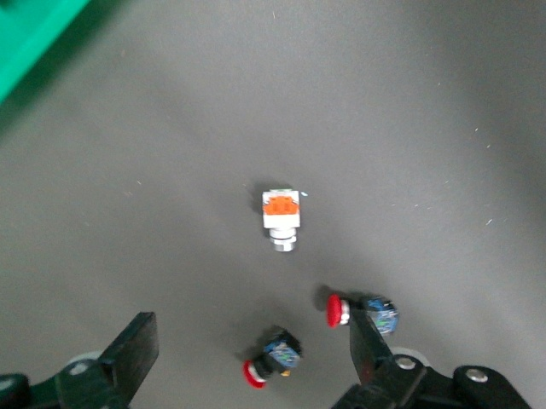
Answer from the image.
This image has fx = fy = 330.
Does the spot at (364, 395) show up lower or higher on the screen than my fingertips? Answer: lower
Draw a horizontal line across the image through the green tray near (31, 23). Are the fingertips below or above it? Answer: below
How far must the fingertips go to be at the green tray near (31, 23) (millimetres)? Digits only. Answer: 360
